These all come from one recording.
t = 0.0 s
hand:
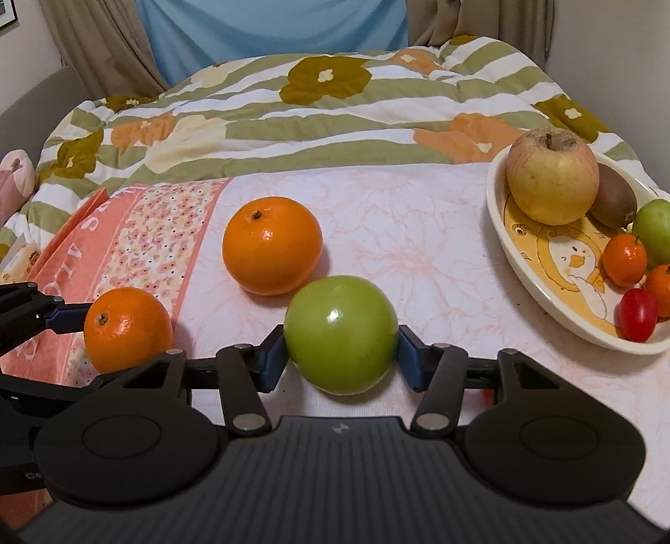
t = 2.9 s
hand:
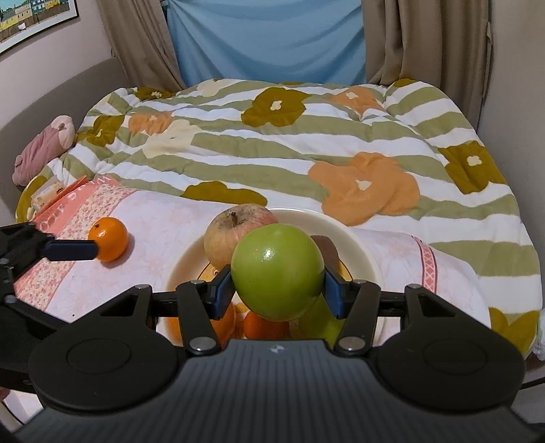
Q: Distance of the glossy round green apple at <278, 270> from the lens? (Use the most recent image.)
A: 0.11 metres
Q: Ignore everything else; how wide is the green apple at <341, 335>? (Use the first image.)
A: 0.04 metres
